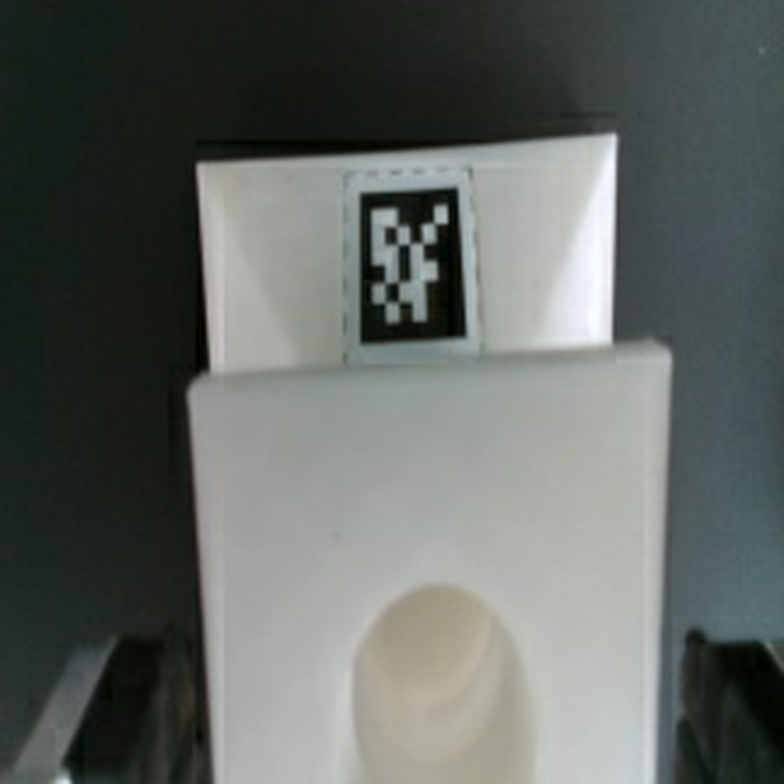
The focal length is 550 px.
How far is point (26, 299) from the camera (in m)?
0.125
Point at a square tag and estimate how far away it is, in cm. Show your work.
Location: (411, 239)
Edges: (348, 266), (474, 266)
Span in the image = 474 - 348 = 126 px
Actual span ≈ 2.5 cm
Distance from the camera = focal length · actual span / span in the image = 550 · 2.5 / 126 = 10.9 cm
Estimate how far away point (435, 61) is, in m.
0.121
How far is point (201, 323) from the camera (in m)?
0.126
